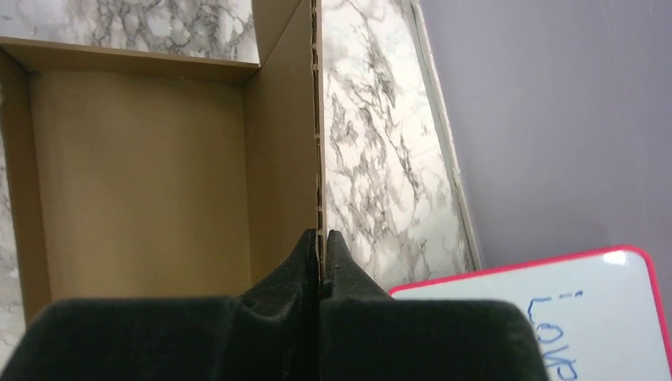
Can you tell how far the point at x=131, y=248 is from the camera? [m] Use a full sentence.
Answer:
The camera sees the point at x=131, y=248 at a depth of 0.320m.
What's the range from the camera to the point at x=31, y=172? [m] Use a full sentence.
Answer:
Relative to the camera, the point at x=31, y=172 sits at a depth of 0.277m.
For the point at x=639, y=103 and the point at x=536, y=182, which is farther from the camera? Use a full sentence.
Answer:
Looking at the point at x=639, y=103 and the point at x=536, y=182, the one further back is the point at x=536, y=182.
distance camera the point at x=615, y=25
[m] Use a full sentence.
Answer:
From the lens, the point at x=615, y=25 is about 0.349m away.
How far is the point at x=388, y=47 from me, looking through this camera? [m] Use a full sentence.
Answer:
The camera sees the point at x=388, y=47 at a depth of 0.496m.
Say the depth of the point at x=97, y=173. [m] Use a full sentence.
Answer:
From where the picture was taken, the point at x=97, y=173 is about 0.306m away.
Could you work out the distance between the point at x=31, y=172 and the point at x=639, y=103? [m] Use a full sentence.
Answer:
Measured point to point, the point at x=31, y=172 and the point at x=639, y=103 are 0.575m apart.
